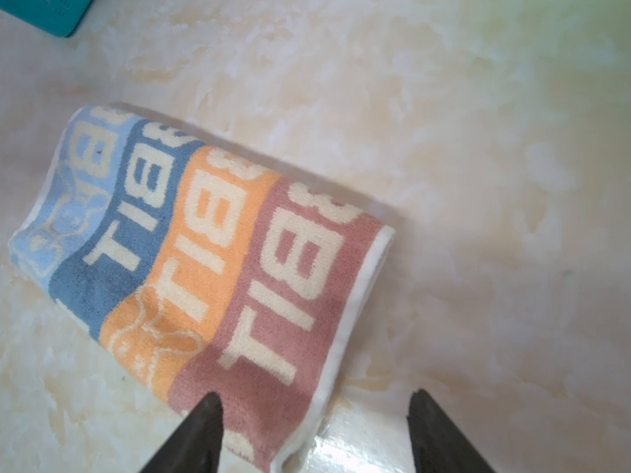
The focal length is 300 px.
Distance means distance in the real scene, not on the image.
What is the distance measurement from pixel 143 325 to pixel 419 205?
6.63 inches

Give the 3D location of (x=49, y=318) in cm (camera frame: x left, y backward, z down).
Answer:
(21.8, -23.9, 6.3)

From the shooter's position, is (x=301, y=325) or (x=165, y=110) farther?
(x=165, y=110)

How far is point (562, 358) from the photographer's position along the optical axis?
127 millimetres

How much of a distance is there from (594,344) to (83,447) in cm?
30.4

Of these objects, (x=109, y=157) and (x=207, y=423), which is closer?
(x=207, y=423)

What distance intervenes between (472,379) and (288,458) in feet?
0.29

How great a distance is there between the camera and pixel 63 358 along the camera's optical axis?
225 mm

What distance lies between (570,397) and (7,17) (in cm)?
63.3

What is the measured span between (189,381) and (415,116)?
0.589ft

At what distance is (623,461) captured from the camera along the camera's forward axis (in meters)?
0.12

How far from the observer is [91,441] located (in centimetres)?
20.2

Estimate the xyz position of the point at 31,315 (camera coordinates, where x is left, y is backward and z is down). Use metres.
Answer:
(0.241, -0.247, 0.063)

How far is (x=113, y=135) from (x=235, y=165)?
11.0 centimetres

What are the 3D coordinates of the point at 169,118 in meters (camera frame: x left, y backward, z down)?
(0.117, -0.236, -0.088)

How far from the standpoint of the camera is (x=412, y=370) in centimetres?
14.5

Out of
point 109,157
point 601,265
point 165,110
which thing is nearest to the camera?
point 601,265

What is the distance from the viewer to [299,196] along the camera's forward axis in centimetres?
15.8

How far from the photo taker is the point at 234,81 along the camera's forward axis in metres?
0.22

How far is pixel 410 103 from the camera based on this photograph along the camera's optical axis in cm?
17.1

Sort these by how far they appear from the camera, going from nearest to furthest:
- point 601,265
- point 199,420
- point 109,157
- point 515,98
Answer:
point 199,420, point 601,265, point 515,98, point 109,157

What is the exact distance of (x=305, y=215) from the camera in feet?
0.50

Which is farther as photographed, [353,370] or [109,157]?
[109,157]
